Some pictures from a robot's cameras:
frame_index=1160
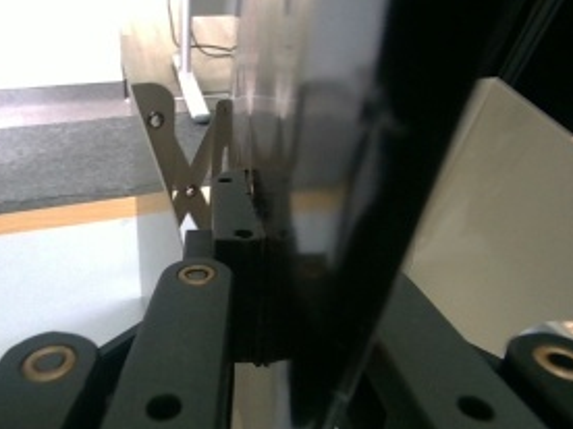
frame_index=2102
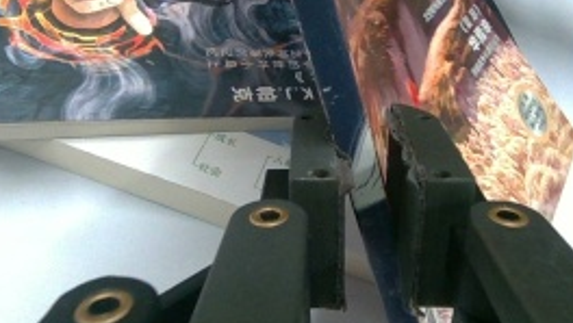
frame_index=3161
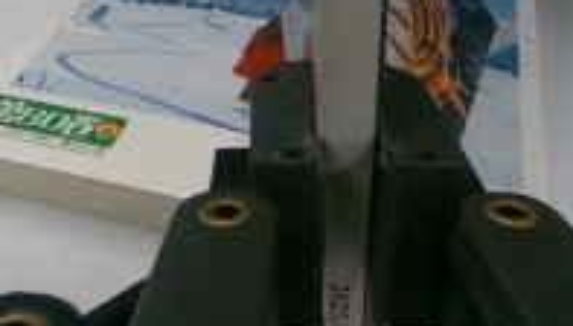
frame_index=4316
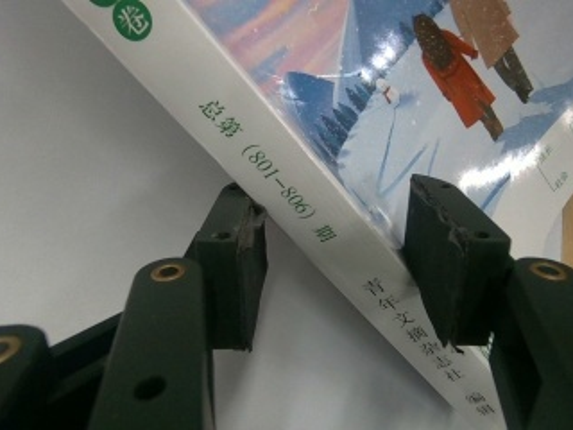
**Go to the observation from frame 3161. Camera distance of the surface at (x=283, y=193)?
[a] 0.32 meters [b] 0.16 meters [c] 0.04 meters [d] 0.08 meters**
d

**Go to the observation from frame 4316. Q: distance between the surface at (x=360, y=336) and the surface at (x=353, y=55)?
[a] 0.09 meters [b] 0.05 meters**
a

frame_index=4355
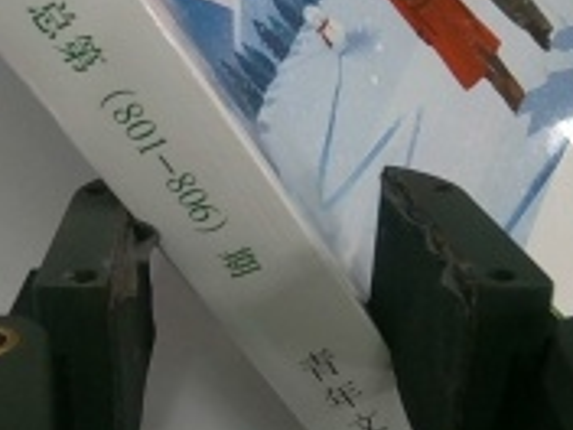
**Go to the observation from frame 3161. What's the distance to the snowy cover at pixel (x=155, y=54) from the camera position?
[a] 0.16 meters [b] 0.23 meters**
b

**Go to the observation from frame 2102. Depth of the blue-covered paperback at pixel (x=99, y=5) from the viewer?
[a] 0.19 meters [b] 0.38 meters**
a

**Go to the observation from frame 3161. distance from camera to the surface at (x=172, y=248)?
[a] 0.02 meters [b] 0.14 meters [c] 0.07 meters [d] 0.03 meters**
c

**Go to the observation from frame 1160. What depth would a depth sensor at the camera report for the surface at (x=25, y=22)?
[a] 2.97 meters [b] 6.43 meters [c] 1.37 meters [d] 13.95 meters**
c

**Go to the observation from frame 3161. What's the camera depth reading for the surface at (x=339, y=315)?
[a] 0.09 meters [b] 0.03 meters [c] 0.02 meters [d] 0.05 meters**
a

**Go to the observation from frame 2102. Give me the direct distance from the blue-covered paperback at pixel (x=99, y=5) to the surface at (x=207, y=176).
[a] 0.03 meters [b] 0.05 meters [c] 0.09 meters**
c

